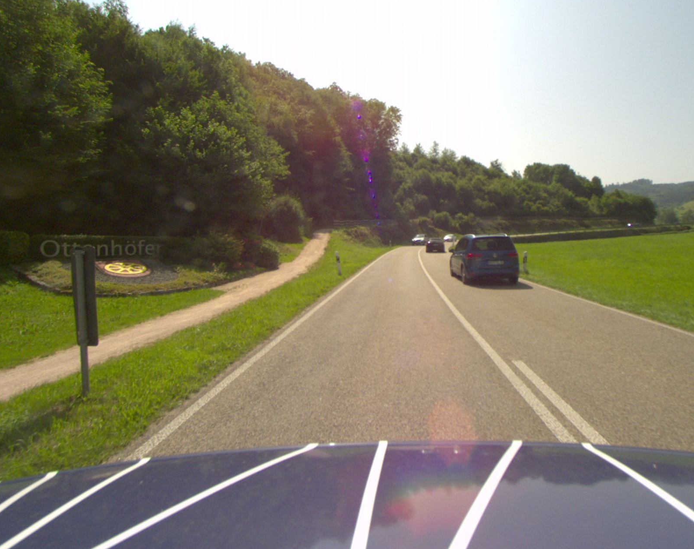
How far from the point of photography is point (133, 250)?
16.2 m

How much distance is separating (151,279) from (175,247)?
2.54 meters

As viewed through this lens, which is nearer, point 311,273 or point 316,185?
point 311,273

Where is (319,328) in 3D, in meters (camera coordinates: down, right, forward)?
(1.02, -0.48, 7.84)

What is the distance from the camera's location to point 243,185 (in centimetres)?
2093

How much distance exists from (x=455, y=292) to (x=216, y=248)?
1072 cm

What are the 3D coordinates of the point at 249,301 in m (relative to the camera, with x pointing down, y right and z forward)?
(0.77, -2.80, 12.09)

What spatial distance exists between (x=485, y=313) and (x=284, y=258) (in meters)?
18.9

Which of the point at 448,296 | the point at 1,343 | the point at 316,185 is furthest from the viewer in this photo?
the point at 316,185

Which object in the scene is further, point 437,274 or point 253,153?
point 253,153

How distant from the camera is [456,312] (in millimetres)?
8637

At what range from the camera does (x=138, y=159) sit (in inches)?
782

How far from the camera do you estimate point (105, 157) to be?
21363mm

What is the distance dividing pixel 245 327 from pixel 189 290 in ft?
22.3

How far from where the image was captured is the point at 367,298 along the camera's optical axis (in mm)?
11348

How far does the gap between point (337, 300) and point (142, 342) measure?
489 cm

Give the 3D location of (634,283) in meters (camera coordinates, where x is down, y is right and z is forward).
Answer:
(0.38, 11.80, 15.22)

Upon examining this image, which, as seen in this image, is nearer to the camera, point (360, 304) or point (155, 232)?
point (360, 304)

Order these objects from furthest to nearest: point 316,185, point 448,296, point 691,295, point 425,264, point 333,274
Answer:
point 316,185
point 425,264
point 333,274
point 691,295
point 448,296

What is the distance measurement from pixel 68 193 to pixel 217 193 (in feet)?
20.1

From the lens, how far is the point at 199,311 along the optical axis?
36.5 ft

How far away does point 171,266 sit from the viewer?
16272 mm

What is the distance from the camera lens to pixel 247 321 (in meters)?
8.80
